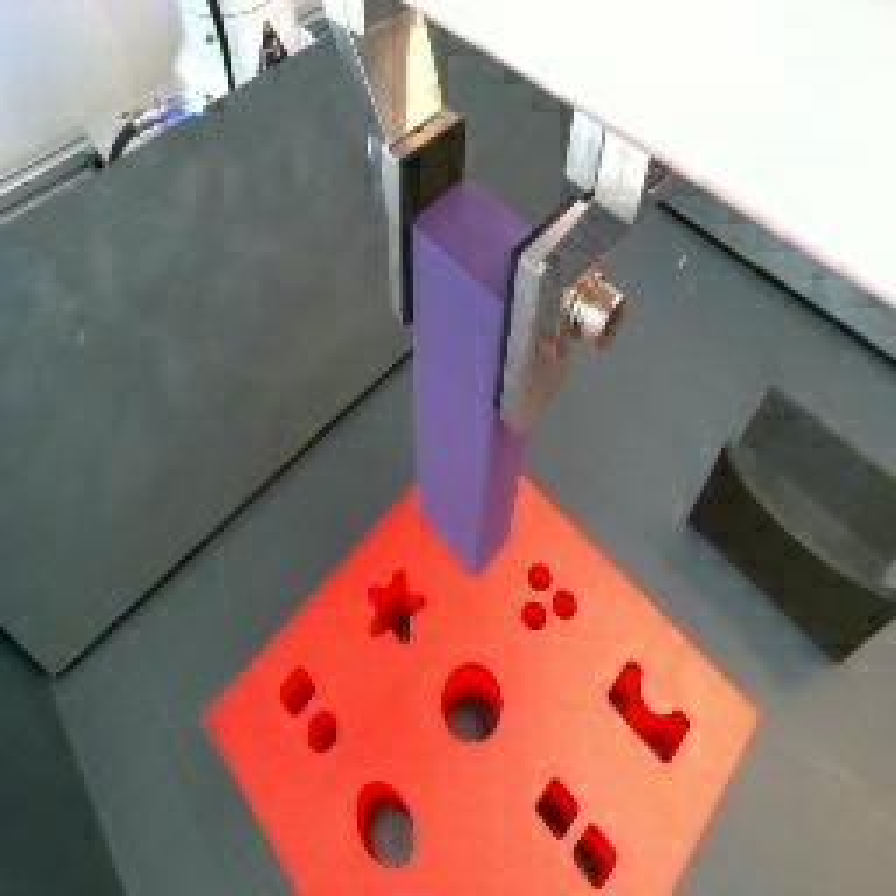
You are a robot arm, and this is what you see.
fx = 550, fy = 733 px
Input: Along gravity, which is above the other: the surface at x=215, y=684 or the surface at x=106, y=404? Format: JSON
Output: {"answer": "surface at x=106, y=404"}
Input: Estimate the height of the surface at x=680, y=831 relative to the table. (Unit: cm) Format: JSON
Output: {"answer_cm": 5}
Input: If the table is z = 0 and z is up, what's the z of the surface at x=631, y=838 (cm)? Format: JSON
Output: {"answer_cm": 5}
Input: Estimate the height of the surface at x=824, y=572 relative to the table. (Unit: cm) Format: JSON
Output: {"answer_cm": 5}
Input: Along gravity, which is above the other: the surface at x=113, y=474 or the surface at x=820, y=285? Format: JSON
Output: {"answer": "surface at x=113, y=474"}
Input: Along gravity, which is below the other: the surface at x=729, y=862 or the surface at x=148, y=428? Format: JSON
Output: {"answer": "surface at x=729, y=862"}
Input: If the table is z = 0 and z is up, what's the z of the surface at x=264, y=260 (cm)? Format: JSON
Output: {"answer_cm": 9}
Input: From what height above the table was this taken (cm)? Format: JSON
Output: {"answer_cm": 37}
